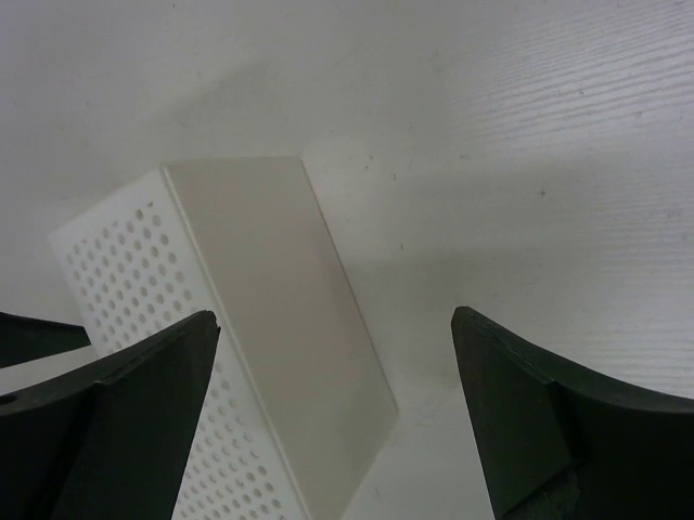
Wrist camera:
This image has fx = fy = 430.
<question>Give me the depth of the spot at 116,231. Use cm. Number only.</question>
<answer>21</answer>
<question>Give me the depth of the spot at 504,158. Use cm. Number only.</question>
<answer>24</answer>
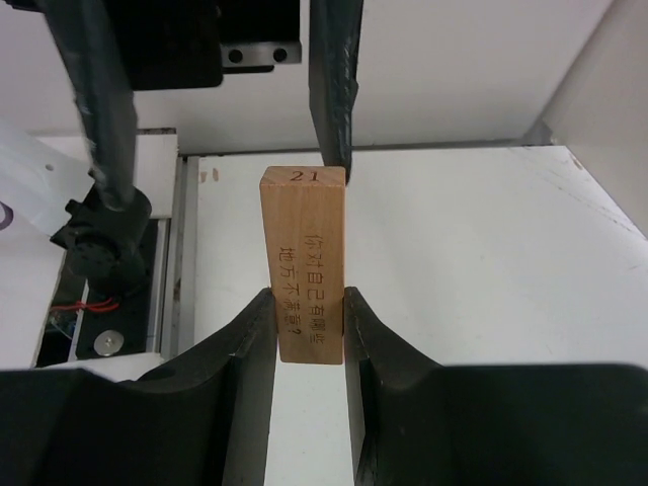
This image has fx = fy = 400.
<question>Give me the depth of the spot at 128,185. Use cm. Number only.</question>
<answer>12</answer>
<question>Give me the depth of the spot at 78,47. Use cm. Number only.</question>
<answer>11</answer>
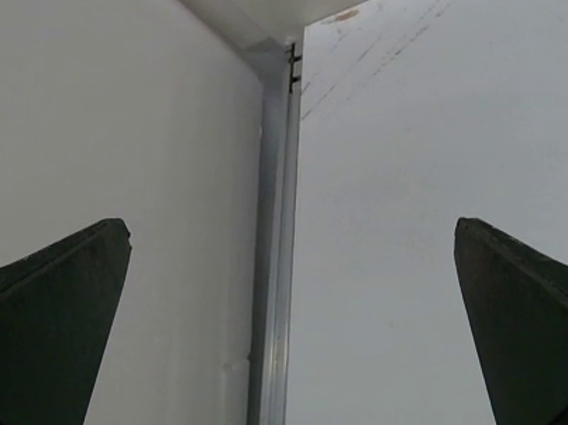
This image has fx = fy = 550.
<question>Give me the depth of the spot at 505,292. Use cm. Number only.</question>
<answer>11</answer>
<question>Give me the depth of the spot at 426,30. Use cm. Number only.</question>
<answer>53</answer>
